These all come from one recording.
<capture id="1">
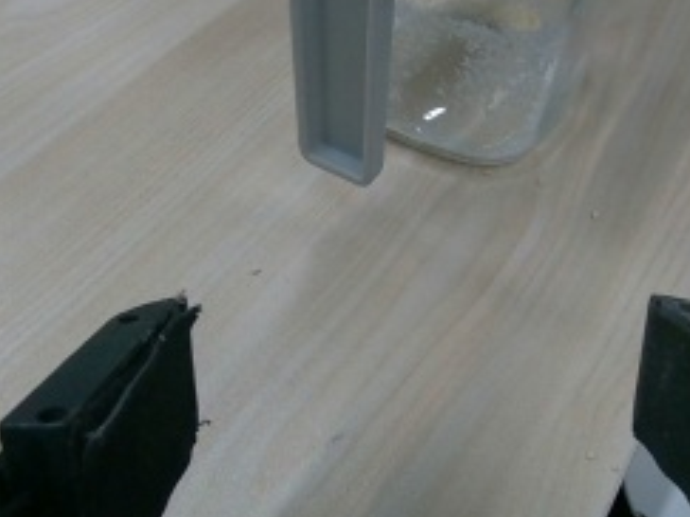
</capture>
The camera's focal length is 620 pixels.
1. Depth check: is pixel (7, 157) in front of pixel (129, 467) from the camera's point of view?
No.
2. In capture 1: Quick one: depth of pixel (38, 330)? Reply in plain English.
Somewhere near 15.6 cm.
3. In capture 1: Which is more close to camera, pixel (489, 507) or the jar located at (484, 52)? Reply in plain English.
I'd say pixel (489, 507).
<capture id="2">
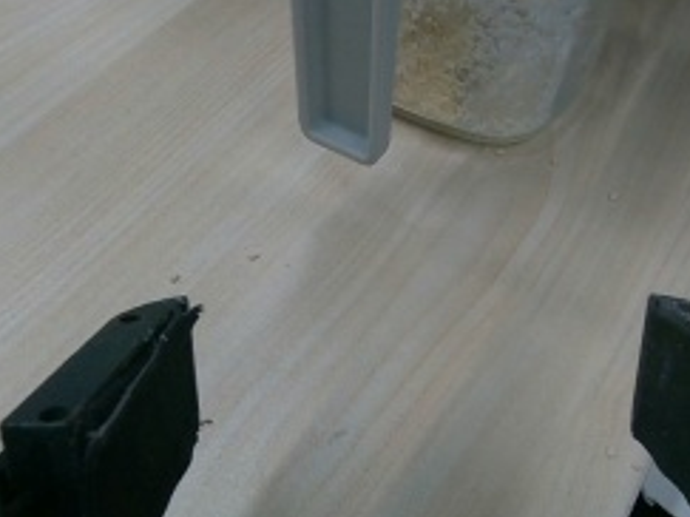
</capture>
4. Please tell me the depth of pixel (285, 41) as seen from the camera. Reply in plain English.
About 20.5 cm.
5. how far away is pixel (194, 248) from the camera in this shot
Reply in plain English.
Around 15.9 cm.
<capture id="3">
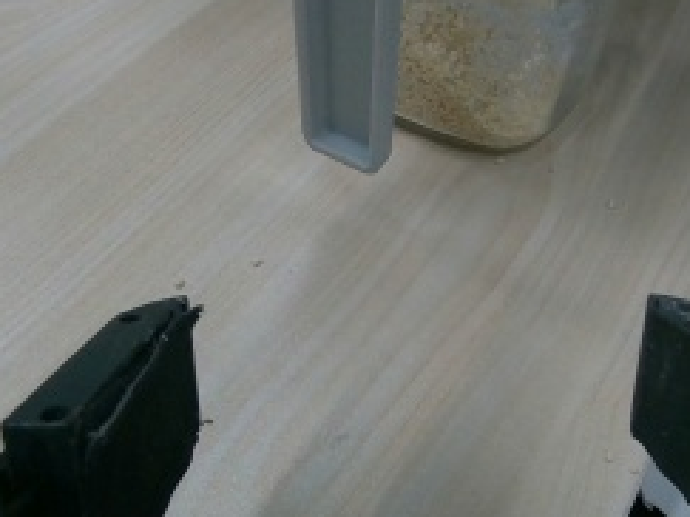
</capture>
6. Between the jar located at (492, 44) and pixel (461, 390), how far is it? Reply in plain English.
I'd say 8.3 cm.
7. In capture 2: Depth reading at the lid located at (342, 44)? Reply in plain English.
I'd estimate 12.7 cm.
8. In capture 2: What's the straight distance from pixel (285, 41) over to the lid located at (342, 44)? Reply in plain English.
They're about 8.5 cm apart.
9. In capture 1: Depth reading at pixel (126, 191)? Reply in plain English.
That's 18.3 cm.
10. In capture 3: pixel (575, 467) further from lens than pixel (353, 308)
No.
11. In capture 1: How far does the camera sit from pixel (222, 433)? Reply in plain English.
That's 13.9 cm.
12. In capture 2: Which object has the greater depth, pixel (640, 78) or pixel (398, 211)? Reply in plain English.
My answer is pixel (640, 78).
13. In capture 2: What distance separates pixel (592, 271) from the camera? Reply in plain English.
Roughly 15.1 cm.
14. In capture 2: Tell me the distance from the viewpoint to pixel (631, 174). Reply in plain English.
I'd estimate 16.8 cm.
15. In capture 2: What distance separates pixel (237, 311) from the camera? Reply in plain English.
Pixel (237, 311) sits about 14.8 cm away.
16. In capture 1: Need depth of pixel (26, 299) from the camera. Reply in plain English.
Around 16.2 cm.
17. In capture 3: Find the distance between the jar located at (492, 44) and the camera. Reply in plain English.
14.9 cm, roughly.
